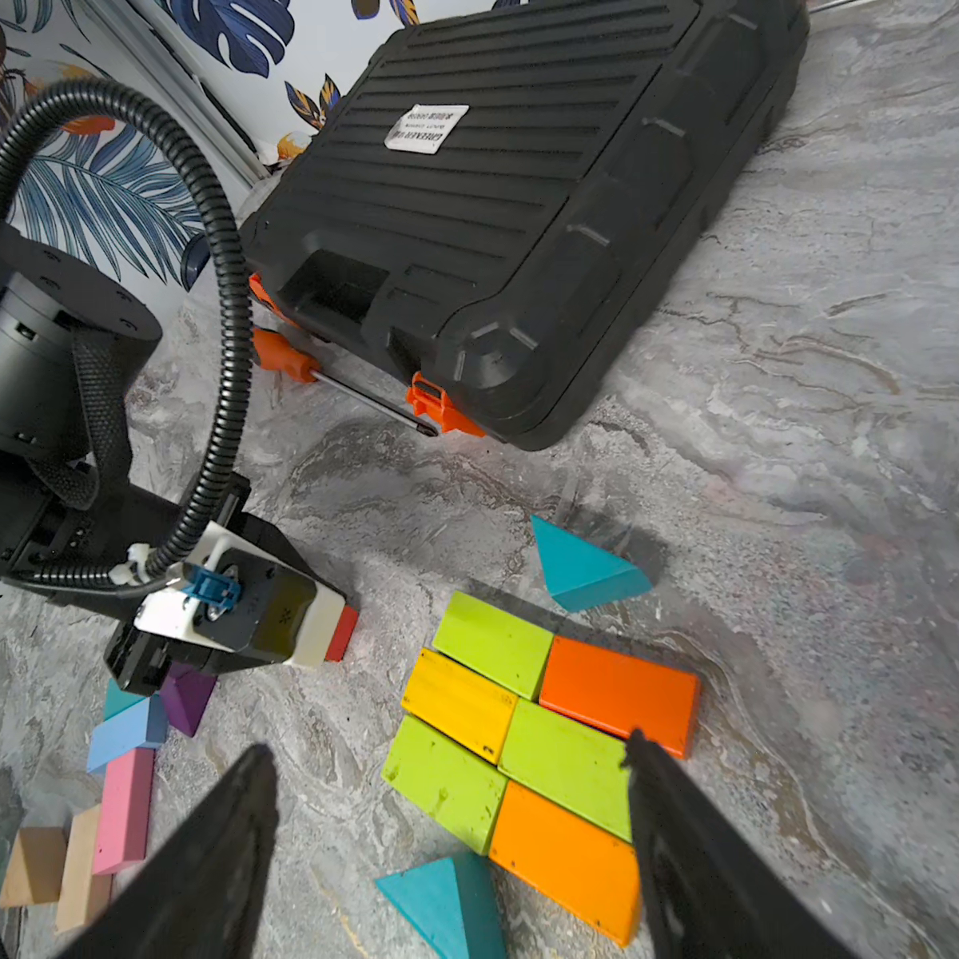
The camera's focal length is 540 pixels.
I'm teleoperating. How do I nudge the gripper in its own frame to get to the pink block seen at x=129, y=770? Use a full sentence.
In the gripper frame, the offset from the fingertips to the pink block seen at x=129, y=770 is 21.2 centimeters left, 23.0 centimeters down and 16.4 centimeters forward.
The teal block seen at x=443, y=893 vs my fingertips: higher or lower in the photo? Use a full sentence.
The teal block seen at x=443, y=893 is lower in the photo.
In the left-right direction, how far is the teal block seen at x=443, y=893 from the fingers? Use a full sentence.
To be in line with the teal block seen at x=443, y=893, the fingertips should slide 0.5 centimeters left.
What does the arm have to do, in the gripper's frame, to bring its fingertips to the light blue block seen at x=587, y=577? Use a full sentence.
Using the gripper's own axes, the move from the fingertips to the light blue block seen at x=587, y=577 is 5.6 centimeters right, 5.5 centimeters down and 12.6 centimeters forward.
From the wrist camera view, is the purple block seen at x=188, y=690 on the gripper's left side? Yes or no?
Yes.
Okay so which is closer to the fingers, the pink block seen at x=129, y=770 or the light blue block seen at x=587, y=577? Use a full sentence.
If you compare the pink block seen at x=129, y=770 and the light blue block seen at x=587, y=577, the one nearest the gripper jaws is the light blue block.
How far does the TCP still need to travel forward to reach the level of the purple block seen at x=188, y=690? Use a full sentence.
Along the tool axis, the purple block seen at x=188, y=690 sits beyond the tool tip by 18.8 centimeters.
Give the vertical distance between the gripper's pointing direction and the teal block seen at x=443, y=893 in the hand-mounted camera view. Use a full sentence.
From the hand camera's perspective, the teal block seen at x=443, y=893 is offset from the gripper centerline by 14.5 centimeters down.
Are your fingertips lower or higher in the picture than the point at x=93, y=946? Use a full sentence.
The fingertips are higher in the picture.
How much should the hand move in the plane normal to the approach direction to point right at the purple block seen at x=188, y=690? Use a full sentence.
The sideways and vertical offset from the gripper's axis to the purple block seen at x=188, y=690 is 17.6 centimeters left and 18.9 centimeters down.
